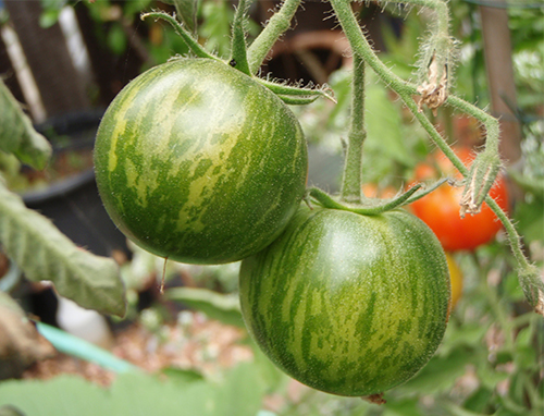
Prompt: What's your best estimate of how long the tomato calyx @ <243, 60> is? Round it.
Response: 6 cm

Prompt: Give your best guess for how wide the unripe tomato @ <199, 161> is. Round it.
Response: 6 cm

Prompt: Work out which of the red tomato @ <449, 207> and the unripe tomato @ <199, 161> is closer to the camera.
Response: the unripe tomato

